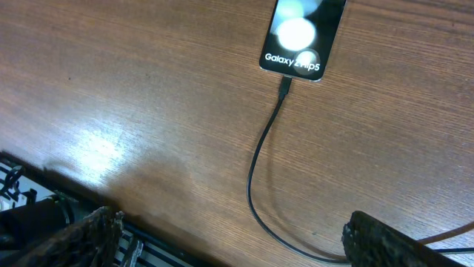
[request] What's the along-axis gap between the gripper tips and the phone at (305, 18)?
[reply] roughly 21.0 centimeters
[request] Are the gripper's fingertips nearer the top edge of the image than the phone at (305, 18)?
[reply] no
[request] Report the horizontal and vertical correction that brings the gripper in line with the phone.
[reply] right by 7.4 centimeters / up by 7.6 centimeters
